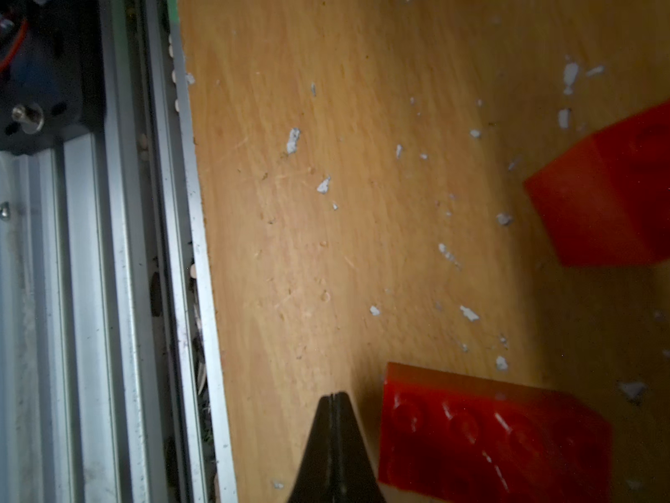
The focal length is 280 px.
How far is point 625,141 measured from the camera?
2.72 inches

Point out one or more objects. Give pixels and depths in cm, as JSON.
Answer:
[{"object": "long red brick", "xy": [484, 435], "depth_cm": 8.9}]

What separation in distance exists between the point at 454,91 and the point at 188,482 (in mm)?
222

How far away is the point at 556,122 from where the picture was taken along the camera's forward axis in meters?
0.107

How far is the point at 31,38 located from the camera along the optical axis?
0.154 m

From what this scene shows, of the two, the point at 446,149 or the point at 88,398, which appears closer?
the point at 446,149

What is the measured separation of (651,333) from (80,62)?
0.905 feet

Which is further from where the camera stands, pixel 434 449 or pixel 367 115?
pixel 367 115

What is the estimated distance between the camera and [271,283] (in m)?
0.128

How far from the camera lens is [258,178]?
13.3cm

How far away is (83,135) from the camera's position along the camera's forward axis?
0.155 m

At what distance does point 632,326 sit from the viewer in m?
0.098

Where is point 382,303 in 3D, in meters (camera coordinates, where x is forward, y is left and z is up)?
(0.116, -0.020, -0.020)

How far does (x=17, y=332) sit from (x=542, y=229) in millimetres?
262

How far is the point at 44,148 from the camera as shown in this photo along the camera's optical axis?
6.17 inches

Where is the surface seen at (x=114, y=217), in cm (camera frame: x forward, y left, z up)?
(14.7, 11.9, 1.7)

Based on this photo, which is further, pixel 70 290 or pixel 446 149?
pixel 70 290

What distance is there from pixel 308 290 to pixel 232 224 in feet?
0.159
